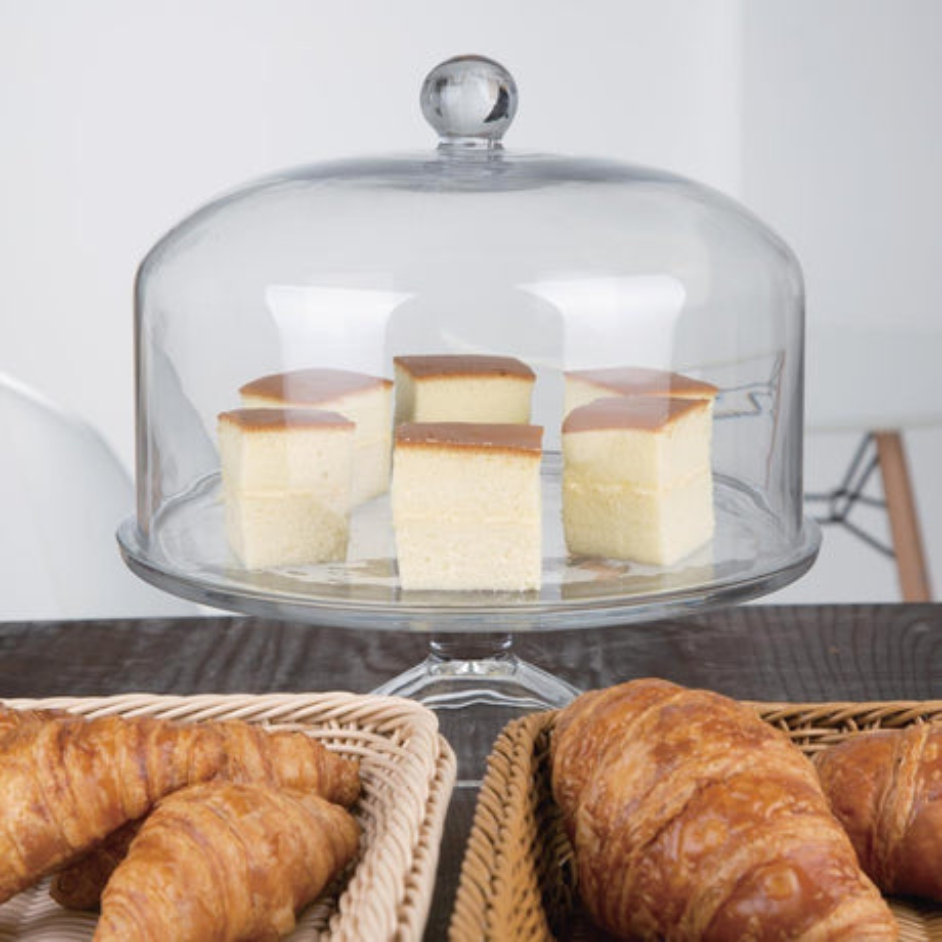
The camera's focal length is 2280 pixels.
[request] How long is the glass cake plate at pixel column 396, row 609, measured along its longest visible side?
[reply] 28 centimetres.
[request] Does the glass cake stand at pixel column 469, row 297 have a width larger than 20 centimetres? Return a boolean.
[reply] true
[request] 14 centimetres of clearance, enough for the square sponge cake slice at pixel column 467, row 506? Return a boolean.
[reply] true
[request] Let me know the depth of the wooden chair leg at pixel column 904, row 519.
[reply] Approximately 217 centimetres.
